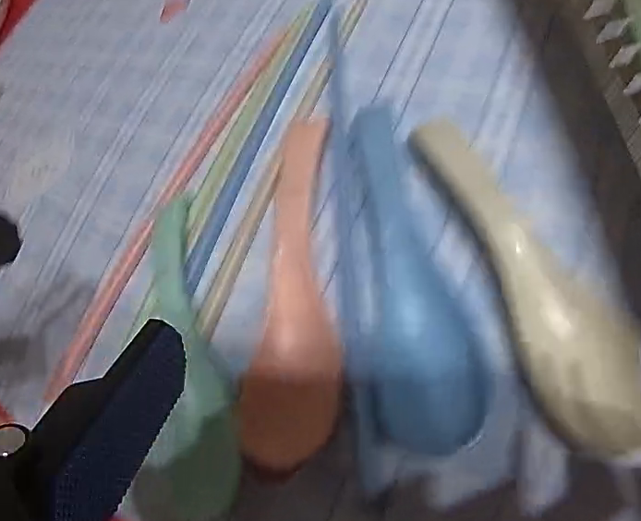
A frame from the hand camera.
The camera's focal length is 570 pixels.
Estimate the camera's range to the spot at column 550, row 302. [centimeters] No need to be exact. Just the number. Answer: 17
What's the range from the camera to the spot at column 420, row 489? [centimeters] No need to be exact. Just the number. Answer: 17
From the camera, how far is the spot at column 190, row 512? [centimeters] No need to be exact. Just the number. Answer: 20
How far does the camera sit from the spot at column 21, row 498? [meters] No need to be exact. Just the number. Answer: 0.07
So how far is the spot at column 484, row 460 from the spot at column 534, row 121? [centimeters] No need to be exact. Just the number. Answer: 13
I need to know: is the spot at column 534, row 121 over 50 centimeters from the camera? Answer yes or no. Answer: no
